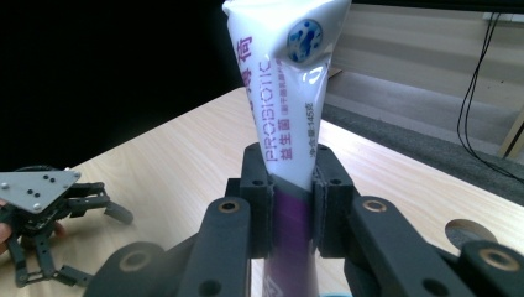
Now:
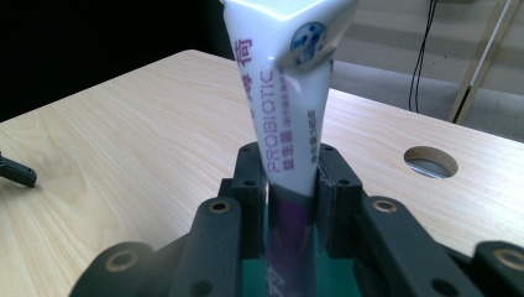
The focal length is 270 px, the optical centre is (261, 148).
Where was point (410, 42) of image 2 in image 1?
[464, 66]
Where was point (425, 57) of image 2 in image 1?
[479, 81]
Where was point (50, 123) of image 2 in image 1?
[133, 160]
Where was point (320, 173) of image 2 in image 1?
on the gripper
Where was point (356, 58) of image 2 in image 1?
[402, 78]
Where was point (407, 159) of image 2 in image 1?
[447, 230]
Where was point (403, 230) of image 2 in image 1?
on the gripper
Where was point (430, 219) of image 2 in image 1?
out of view
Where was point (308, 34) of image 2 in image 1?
moved
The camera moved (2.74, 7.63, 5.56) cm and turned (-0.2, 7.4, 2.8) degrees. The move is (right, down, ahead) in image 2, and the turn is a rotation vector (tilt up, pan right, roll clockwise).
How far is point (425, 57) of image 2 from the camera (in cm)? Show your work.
In image 1: (479, 81)
Lens distortion: small
Without the rotation = (479, 81) rotated by (0.2, -7.4, -2.8) degrees = (424, 77)
Shift in y = 77 - 57 = 20 px
Pixels from centre = 77 - 148 = -71 px
Depth = (focal length * move down - pixels from centre * move ahead) / shift = (270 * 7.63 - (-71) * 5.56) / 20 = (2060.1 - (-394.76)) / 20 = 2454.86 / 20 = 122.7 cm
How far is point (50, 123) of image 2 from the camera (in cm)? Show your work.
In image 1: (133, 160)
Lens distortion: small
Without the rotation = (133, 160) rotated by (0.2, -7.4, -2.8) degrees = (88, 168)
Shift in y = 168 - 123 = 45 px
Pixels from centre = 168 - 148 = 20 px
Depth = (focal length * move down - pixels from centre * move ahead) / shift = (270 * 7.63 - 20 * 5.56) / 45 = (2060.1 - 111.2) / 45 = 1948.9 / 45 = 43.3 cm
